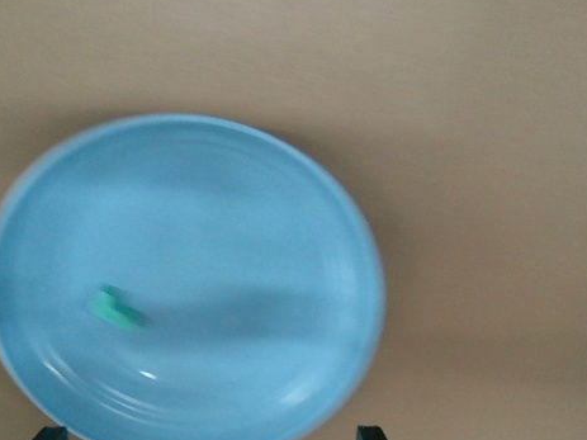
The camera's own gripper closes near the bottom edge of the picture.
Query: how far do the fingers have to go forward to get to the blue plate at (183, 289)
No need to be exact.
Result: Estimated 4 inches.
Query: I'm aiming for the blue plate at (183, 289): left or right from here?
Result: Left, I think.
